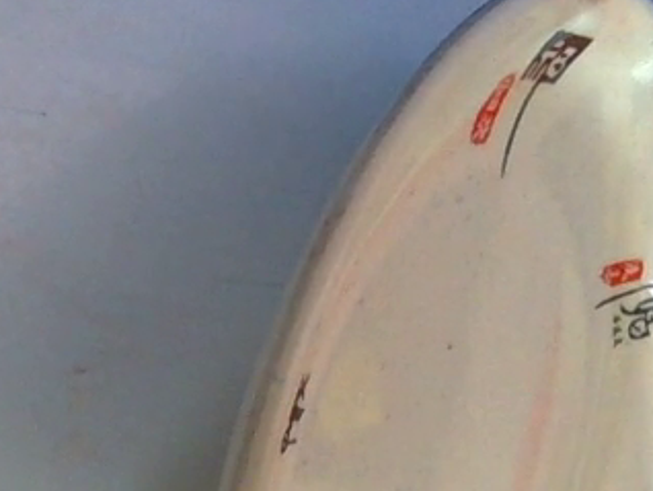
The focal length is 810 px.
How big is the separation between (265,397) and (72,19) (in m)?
0.073

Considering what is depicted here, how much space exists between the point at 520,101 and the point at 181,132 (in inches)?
2.06

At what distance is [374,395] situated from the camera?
14.6cm

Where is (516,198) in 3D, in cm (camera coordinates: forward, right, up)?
(15.0, 3.3, 0.8)

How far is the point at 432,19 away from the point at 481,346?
0.062 metres

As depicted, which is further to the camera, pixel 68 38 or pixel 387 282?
pixel 387 282

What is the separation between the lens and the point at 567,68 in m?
0.131

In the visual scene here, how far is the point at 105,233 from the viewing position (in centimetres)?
12.2

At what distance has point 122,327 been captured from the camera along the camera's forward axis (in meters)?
0.124

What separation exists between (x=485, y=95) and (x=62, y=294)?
0.224 feet

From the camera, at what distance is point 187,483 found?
5.20 inches

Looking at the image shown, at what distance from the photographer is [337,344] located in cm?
14.1

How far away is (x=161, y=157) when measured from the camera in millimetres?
127

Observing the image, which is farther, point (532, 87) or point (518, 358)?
point (518, 358)

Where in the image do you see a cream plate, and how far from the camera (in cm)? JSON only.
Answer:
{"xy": [491, 372], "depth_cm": 16.1}

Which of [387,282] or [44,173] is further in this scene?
[387,282]

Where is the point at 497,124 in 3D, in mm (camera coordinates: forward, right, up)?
(133, 26, 19)

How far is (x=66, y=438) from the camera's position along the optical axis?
11.9 cm
